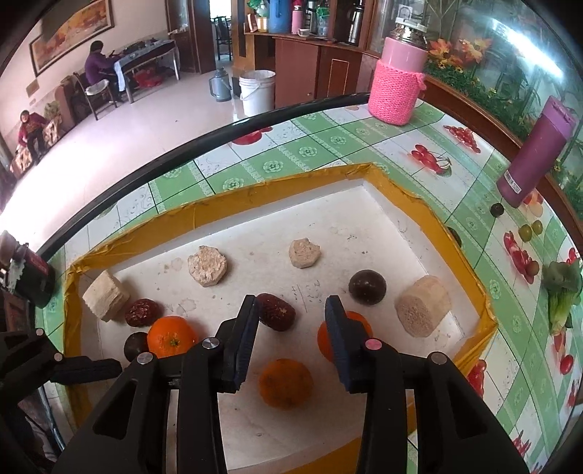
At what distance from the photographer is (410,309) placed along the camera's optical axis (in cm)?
13.7

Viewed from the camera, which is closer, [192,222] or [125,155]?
[192,222]

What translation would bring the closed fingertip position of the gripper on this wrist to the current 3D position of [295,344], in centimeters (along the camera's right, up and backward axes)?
(0.3, -3.2, -1.1)

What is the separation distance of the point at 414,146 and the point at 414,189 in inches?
4.28

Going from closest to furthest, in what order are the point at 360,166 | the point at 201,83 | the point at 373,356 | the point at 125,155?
the point at 373,356 → the point at 360,166 → the point at 125,155 → the point at 201,83

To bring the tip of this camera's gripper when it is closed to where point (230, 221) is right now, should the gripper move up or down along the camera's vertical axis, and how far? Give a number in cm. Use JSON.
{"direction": "up", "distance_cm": 5.4}

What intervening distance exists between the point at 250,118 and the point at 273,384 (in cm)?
29.9

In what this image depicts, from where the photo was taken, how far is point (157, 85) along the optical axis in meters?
2.394

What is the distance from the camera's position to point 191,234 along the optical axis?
0.171 meters

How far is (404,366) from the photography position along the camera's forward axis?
0.216 feet

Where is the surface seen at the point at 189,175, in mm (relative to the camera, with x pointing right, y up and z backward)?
(-111, 74, -222)

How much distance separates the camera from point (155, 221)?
143mm

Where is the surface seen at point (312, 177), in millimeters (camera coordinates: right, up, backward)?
(19, 55, -182)

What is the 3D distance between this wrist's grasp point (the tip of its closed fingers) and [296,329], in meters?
0.028

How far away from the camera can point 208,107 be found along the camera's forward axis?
1.799m

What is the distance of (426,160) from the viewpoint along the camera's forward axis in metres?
0.258

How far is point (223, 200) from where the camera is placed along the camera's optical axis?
16.0 centimetres

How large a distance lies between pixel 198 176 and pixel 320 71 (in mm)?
1279

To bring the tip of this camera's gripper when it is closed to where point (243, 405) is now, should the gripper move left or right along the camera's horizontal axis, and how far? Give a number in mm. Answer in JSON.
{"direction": "left", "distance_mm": 31}

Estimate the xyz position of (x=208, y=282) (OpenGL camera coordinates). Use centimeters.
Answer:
(-5.7, -2.8, -14.9)

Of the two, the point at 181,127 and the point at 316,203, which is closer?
the point at 316,203

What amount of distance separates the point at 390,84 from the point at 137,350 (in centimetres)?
41.7

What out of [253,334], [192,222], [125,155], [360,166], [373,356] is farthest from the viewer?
[125,155]

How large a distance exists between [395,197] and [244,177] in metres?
0.149

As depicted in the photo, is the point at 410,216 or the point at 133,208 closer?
the point at 410,216

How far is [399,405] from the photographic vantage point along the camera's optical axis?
0.045 metres

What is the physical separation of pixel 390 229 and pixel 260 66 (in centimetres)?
205.8
